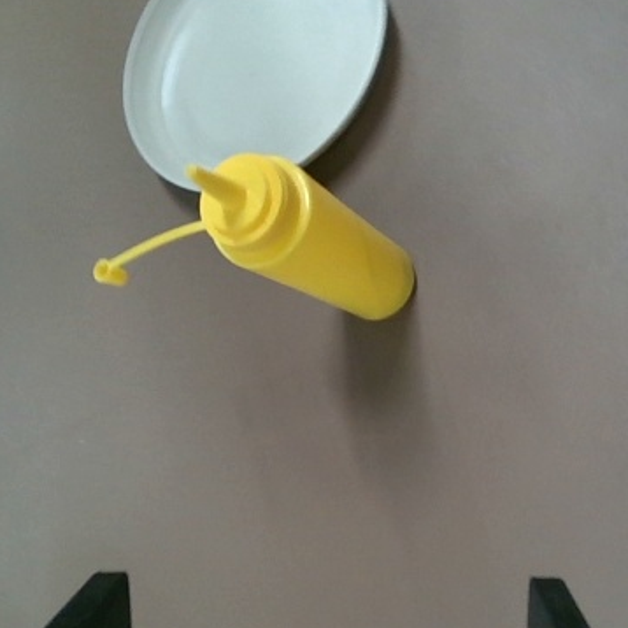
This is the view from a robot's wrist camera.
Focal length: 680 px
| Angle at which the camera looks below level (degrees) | 59 |
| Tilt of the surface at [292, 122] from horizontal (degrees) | 6 |
